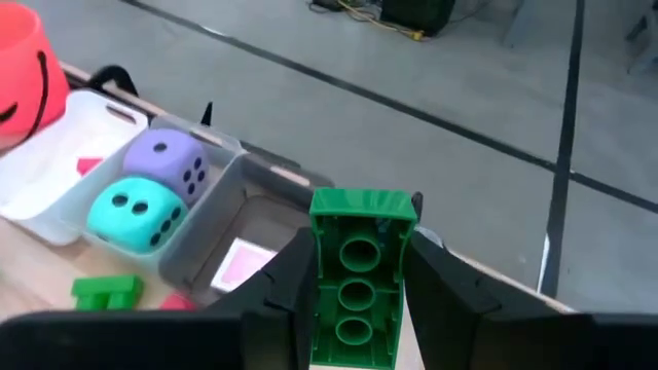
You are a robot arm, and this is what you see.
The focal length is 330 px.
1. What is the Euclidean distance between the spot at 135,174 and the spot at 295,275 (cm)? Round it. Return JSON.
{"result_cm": 41}
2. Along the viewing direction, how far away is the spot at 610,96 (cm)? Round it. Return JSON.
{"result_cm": 238}
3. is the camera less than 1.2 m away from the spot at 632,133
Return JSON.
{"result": false}
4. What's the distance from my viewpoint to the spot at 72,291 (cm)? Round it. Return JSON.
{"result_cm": 36}
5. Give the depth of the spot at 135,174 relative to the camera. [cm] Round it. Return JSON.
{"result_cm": 41}
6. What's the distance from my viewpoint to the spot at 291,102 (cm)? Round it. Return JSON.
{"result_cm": 199}
